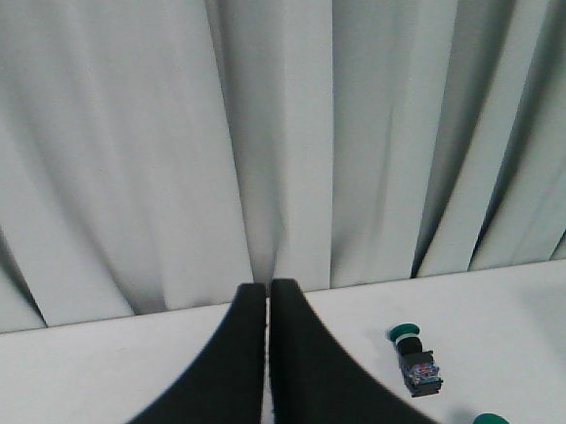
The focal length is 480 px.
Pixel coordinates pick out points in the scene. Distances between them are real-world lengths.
**The spot at pixel x=12, y=80 is how far from the spot at pixel x=289, y=320? A rough figure will do. Answer in a sentence.**
The 3D distance between the spot at pixel x=289, y=320 and the spot at pixel x=12, y=80 comes to 427 millimeters.

**depth check: the spot at pixel x=12, y=80 vs the spot at pixel x=237, y=322, which is farther
Answer in a sentence.**
In terms of distance to the camera, between the spot at pixel x=12, y=80 and the spot at pixel x=237, y=322 the larger belongs to the spot at pixel x=12, y=80.

**Let me know whether the spot at pixel x=289, y=320 is farther from the camera than 50 millimeters. Reply YES or NO.**
YES

**need distance the spot at pixel x=208, y=98 to the spot at pixel x=297, y=223
A rough figure will do. Answer in a sentence.**
Between the spot at pixel x=208, y=98 and the spot at pixel x=297, y=223, the distance is 195 millimeters.

**Which one's nearer, the spot at pixel x=208, y=98 or the spot at pixel x=543, y=142? Answer in a sentence.**
In this photo, of the spot at pixel x=208, y=98 and the spot at pixel x=543, y=142, the one closer to the camera is the spot at pixel x=208, y=98.

